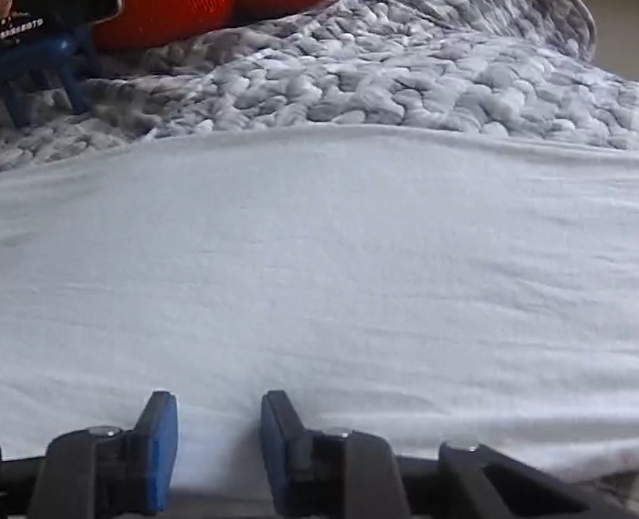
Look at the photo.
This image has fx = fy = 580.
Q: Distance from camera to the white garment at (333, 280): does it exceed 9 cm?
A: Yes
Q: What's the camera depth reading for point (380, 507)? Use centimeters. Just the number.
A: 7.3
